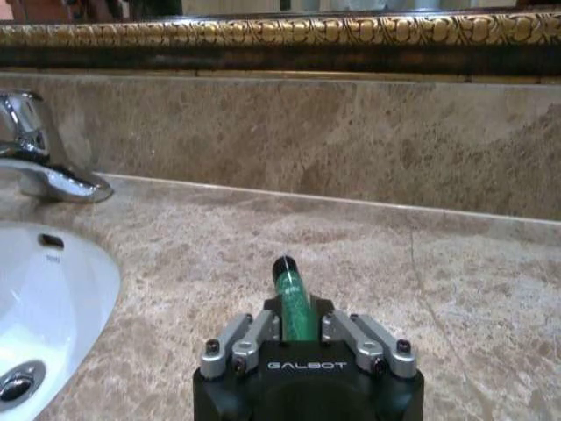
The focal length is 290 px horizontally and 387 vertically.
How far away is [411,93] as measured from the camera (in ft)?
1.139

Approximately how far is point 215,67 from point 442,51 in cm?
28.4

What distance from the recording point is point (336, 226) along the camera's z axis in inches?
14.02

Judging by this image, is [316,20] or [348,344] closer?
[348,344]

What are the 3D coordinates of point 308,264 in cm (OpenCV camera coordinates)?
(2.6, 3.7, 30.0)

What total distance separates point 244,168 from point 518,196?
361 mm

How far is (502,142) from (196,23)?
1.312 feet

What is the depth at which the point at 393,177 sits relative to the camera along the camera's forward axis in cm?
38.2

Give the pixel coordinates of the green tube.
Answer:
[293,299]

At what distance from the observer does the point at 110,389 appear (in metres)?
0.199

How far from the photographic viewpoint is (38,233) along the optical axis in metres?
0.402

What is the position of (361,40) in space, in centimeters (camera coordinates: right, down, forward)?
(9.1, -15.4, 33.2)

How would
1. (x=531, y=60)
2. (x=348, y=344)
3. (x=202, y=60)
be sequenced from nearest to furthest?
(x=348, y=344) → (x=531, y=60) → (x=202, y=60)

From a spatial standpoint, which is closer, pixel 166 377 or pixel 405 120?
pixel 166 377

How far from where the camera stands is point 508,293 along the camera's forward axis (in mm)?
265

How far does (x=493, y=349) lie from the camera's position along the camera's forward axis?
0.719ft

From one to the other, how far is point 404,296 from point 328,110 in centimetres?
20.3

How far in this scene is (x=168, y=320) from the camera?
0.246 meters
